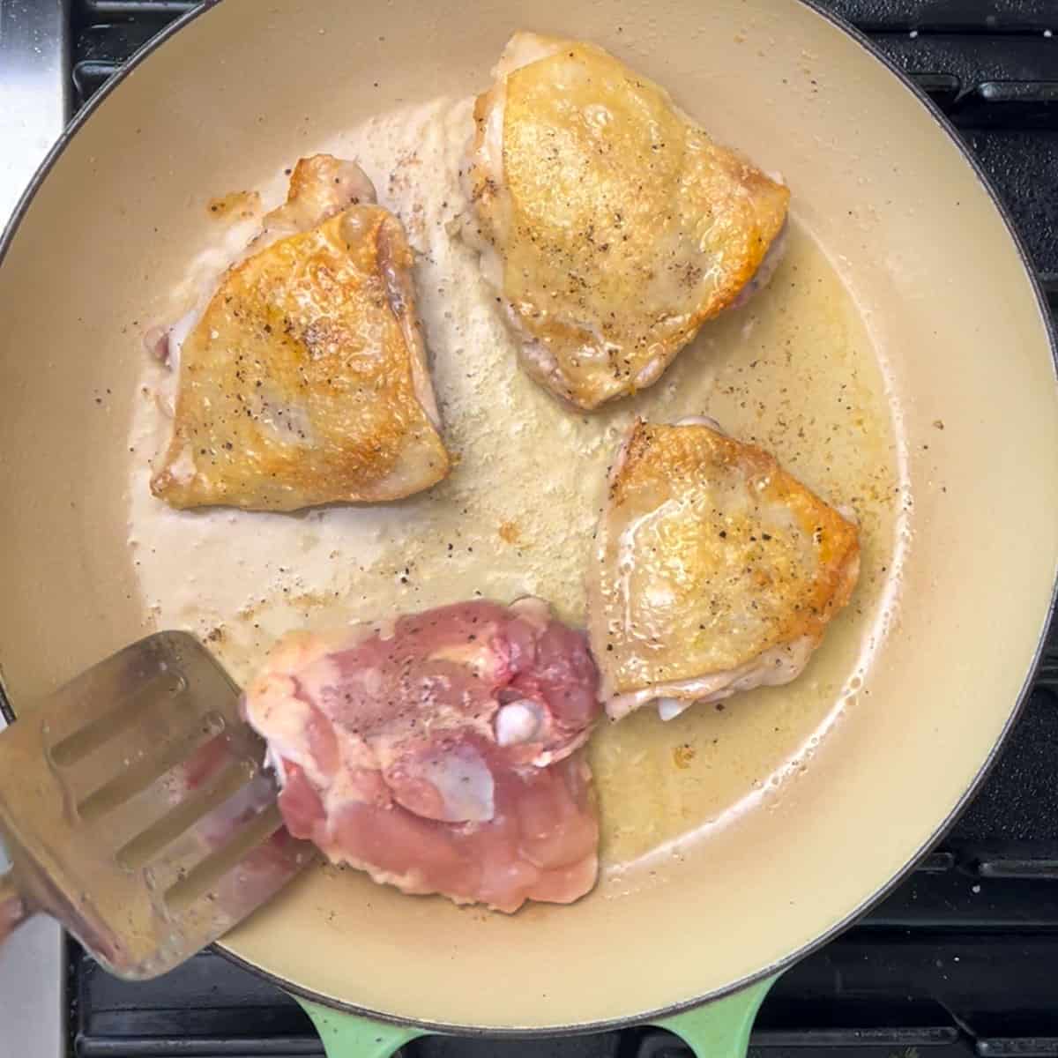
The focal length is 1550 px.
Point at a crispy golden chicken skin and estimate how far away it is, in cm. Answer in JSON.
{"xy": [605, 217], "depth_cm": 49.2}
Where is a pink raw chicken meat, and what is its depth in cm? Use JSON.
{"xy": [441, 751], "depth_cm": 50.9}
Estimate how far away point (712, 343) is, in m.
0.527
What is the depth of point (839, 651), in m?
0.534
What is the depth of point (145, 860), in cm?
47.8
